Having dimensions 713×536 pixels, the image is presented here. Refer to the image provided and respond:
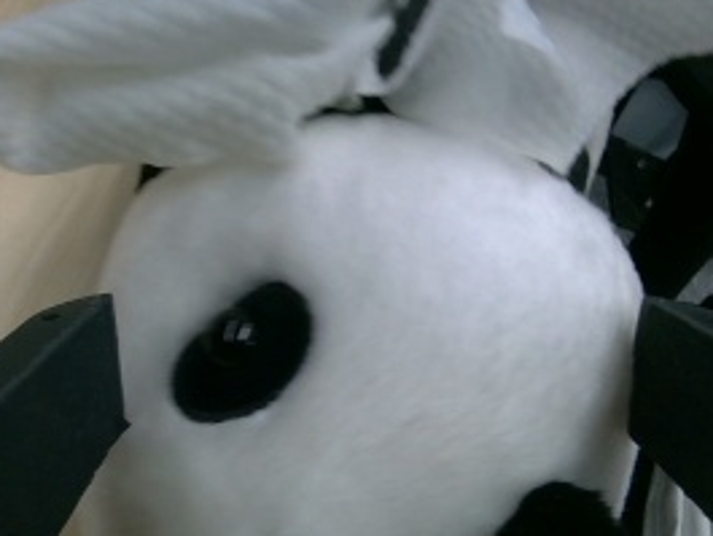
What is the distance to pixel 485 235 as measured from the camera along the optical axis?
0.108 meters

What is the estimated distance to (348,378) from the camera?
10.5 centimetres

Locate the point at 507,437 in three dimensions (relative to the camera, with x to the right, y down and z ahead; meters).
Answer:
(0.026, 0.030, 0.103)

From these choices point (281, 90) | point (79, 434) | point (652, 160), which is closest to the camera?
point (79, 434)

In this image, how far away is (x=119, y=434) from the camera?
92 millimetres

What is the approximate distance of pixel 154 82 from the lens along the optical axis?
100mm

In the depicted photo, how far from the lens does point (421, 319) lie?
0.343 ft

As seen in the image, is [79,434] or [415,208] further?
[415,208]

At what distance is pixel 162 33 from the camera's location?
0.095m

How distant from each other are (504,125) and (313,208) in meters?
0.040

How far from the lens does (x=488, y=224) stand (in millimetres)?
108

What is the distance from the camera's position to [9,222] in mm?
217

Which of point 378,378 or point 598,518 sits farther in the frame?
point 378,378

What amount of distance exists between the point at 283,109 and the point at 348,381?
4.9 cm

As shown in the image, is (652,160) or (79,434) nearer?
(79,434)

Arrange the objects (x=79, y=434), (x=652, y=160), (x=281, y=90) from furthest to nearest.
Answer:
(x=652, y=160) → (x=281, y=90) → (x=79, y=434)

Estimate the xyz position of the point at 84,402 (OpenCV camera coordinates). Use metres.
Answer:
(-0.038, 0.019, 0.080)

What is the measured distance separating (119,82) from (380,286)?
5.8 cm

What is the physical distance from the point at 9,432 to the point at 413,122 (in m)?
0.089

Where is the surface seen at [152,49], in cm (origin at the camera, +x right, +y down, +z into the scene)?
(-3.4, -3.6, 9.6)

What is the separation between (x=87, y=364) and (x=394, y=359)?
51 mm

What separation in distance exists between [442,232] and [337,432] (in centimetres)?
4.0

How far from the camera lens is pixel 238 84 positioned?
0.099 m
